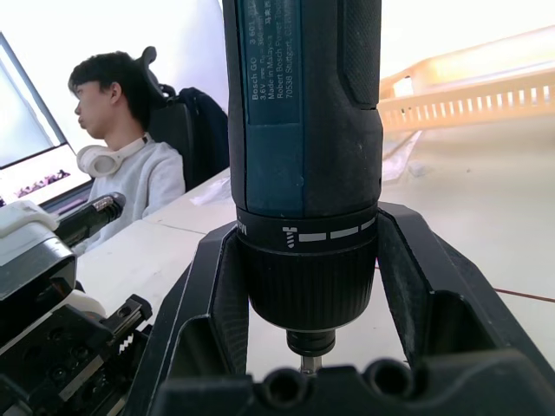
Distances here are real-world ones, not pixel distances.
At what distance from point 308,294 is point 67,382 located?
0.345 feet

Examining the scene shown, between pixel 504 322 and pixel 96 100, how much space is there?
3.643 feet

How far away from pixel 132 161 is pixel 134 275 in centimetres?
65.5

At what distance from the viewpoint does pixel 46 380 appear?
12.1 centimetres

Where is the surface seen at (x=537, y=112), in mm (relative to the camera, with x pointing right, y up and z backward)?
(248, 93, -321)

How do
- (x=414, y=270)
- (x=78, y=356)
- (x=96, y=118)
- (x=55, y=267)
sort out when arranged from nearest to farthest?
(x=414, y=270), (x=55, y=267), (x=78, y=356), (x=96, y=118)

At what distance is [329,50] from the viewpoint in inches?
2.61

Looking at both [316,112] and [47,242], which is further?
[47,242]

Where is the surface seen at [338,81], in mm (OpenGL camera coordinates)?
(12, 26, -69)

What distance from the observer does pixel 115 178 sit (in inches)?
39.04

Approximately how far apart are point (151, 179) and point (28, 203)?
2.721 ft

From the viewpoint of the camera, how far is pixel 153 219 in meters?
0.577

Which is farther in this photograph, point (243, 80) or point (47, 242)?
point (47, 242)

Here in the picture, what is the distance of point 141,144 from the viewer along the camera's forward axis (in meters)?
0.995

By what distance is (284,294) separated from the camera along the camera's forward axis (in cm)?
8.2

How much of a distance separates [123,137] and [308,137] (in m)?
1.060

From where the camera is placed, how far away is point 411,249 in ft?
0.221

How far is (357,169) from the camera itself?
7.4 centimetres

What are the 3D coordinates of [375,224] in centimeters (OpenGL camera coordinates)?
(2.4, -0.4, -8.4)

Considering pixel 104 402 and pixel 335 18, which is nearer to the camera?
pixel 335 18

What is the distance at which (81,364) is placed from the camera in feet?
0.427

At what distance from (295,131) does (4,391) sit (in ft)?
0.449

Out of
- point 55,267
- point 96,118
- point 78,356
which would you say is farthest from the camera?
point 96,118
